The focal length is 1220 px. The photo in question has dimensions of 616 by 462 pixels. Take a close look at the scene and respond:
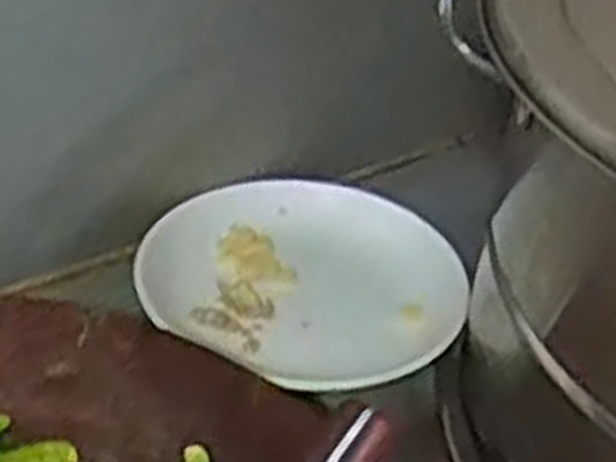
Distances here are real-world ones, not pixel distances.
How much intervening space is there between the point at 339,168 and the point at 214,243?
0.274 feet

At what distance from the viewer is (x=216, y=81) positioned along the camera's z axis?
2.133ft

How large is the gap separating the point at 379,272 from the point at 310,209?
57 millimetres

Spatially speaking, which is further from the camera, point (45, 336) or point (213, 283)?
point (213, 283)

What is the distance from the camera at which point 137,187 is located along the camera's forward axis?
65.9 cm

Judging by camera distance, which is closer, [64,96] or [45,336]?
[45,336]

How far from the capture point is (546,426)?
0.53m

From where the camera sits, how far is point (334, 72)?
2.148 ft

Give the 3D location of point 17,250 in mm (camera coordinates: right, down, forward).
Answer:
(-151, 10, 632)

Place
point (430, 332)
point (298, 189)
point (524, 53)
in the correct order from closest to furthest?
point (524, 53) < point (430, 332) < point (298, 189)

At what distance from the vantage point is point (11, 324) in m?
0.56

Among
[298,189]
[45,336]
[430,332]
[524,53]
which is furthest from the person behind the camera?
[298,189]

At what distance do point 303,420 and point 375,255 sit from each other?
14.6 centimetres

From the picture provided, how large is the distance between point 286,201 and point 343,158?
40mm

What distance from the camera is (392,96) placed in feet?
2.19

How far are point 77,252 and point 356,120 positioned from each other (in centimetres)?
16.8

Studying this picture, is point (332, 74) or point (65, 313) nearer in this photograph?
point (65, 313)

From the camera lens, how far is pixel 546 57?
461 millimetres

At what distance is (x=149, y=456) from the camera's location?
20.52 inches

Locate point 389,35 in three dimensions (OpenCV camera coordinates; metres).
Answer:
(0.043, -0.103, 0.644)

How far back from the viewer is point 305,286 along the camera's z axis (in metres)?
0.64

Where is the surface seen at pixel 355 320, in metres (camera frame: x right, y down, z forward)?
(0.024, 0.046, 0.620)

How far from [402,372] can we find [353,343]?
29 mm
